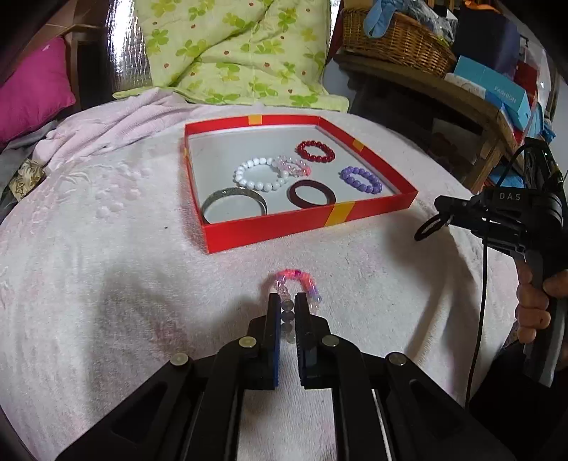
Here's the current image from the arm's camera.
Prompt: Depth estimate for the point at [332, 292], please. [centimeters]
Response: Looks like 16.4 centimeters.

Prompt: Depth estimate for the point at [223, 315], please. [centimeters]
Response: Looks like 14.2 centimeters.

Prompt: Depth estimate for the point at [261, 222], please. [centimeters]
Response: Looks like 16.9 centimeters.

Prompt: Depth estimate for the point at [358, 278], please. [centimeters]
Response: Looks like 17.5 centimeters.

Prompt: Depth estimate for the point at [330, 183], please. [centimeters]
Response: Looks like 25.8 centimeters.

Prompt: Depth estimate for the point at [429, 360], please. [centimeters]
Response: Looks like 12.4 centimeters.

